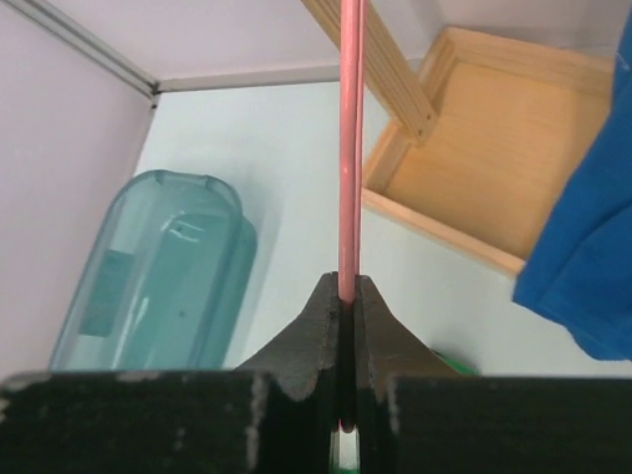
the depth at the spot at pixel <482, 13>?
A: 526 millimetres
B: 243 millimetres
A
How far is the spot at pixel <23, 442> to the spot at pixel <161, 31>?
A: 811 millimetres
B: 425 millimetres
A
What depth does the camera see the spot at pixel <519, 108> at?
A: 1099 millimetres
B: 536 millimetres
B
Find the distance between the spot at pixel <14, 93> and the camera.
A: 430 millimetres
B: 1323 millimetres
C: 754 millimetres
C
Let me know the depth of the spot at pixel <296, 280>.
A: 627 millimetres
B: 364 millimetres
A
